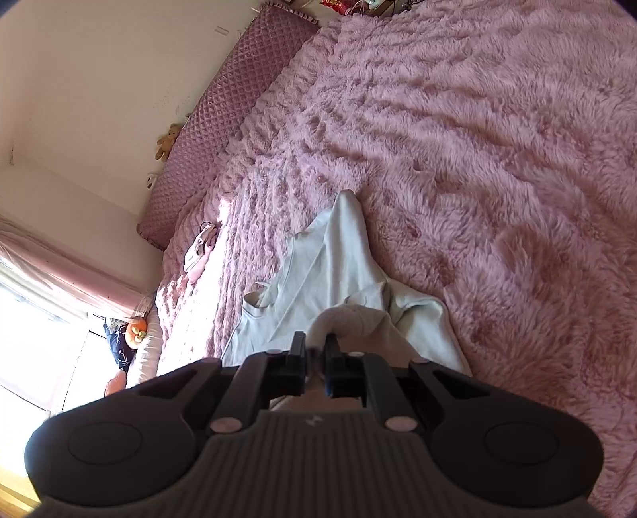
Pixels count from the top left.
<question>Which one is more distant from the lens: the spot at pixel x=367, y=467 or the spot at pixel x=219, y=171?</question>
<answer>Between the spot at pixel x=367, y=467 and the spot at pixel x=219, y=171, the more distant from the lens is the spot at pixel x=219, y=171.</answer>
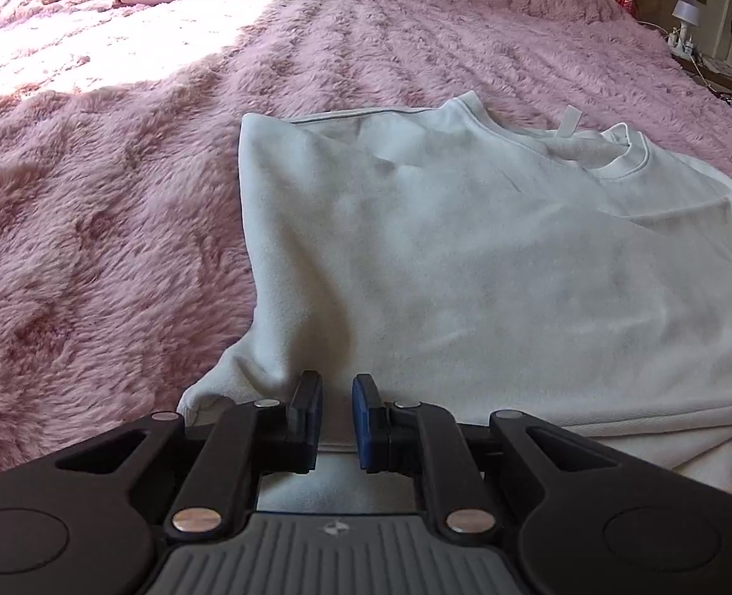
<question>Which one is more distant from the lens: the spot at pixel x=443, y=212 or the spot at pixel x=12, y=118?</question>
<answer>Between the spot at pixel x=443, y=212 and the spot at pixel x=12, y=118, the more distant from the lens is the spot at pixel x=12, y=118.</answer>
